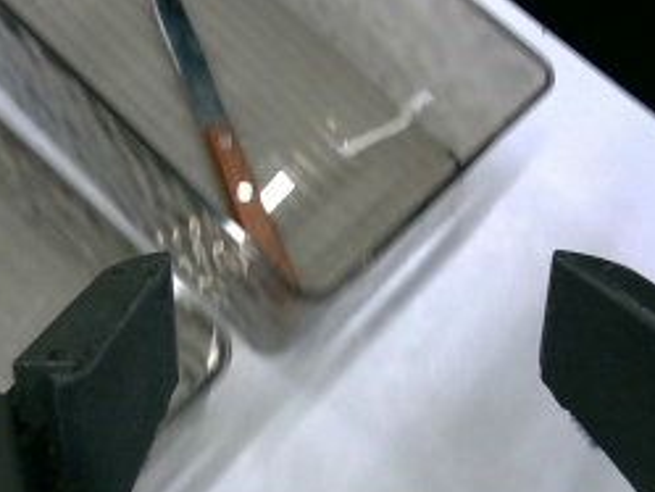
Tell me how far into the scene the spot at pixel <569, 201> sits, measured from the camera.
Approx. 313 millimetres
Next: the spot at pixel <161, 382> or the wooden-handled steel knife at <219, 140>, which is closer to the camera?
The spot at pixel <161, 382>
Find the distance between the spot at pixel <493, 188> and the camera.
Approx. 303 millimetres
